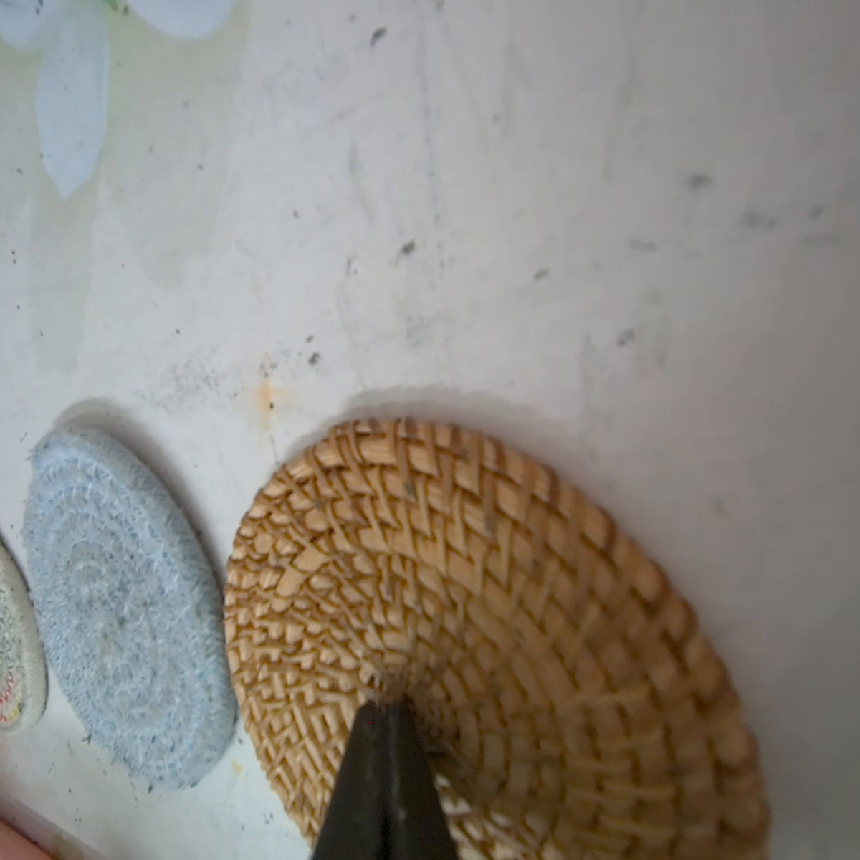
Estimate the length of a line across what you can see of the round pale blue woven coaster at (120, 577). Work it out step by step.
Actual size ≈ 10.7 cm
Edge pixels: (90, 430), (168, 787)
Size in the image = √((168 − 90)² + (787 − 430)²) = 365 px
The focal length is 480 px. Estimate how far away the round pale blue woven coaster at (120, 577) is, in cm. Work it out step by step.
Depth = focal length × actual size / size in the image = 480 × 10.7 / 365 = 14.1 cm
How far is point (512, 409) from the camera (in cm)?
7.7
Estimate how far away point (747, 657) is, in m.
0.066
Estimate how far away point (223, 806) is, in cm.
14.6
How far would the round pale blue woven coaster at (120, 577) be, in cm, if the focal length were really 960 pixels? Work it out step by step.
Depth = focal length × actual size / size in the image = 960 × 10.7 / 365 = 28.1 cm
